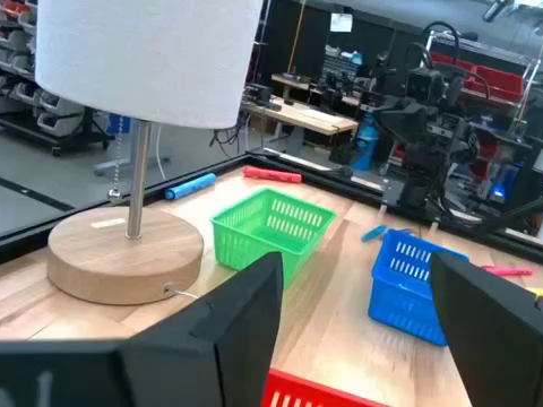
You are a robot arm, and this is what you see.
What's the approach distance from the fingertips to the white lamp shade at x=144, y=58? I need it in inches. Number only.
7.3
What's the lateral misalignment of the white lamp shade at x=144, y=58 relative to the jaws? I need it in inches. Number only. Use signs: + is right.
-5.6
For alignment with the white lamp shade at x=144, y=58, how much vertical motion in the tool frame does the gripper need? I need it in inches. Number only. Positive means down.
-2.6
